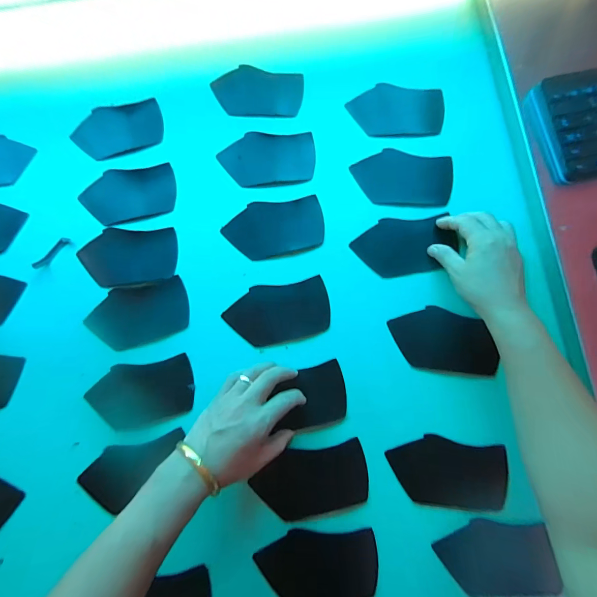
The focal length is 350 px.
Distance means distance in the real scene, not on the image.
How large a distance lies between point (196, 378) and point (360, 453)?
0.715 feet

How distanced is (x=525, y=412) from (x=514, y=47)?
0.72 metres

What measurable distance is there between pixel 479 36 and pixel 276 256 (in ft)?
1.38

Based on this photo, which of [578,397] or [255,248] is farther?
[255,248]

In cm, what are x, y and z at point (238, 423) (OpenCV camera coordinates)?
(-6.1, 12.6, 34.7)

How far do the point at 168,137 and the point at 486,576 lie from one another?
0.66 metres

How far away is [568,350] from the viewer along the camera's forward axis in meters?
0.40

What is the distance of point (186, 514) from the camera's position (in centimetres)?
31.7

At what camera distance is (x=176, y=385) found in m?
0.43

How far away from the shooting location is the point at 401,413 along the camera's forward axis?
41.0 cm

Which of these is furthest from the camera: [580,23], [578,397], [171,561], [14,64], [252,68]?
[14,64]

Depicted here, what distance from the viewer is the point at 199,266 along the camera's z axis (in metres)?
0.46

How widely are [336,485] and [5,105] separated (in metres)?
0.85

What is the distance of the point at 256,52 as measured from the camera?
558 millimetres

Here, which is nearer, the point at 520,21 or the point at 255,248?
the point at 255,248

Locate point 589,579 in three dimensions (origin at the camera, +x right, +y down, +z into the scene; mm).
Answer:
(208, 201, 247)

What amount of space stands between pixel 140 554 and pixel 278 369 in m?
0.20

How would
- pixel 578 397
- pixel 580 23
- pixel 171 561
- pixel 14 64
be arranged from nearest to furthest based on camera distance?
pixel 578 397 → pixel 171 561 → pixel 580 23 → pixel 14 64

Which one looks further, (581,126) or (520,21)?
(520,21)

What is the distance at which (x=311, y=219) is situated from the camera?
1.519 feet

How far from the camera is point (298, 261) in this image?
17.91 inches

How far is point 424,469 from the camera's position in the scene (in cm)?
39.7

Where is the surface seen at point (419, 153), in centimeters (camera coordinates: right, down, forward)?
(16.4, -19.6, 46.8)
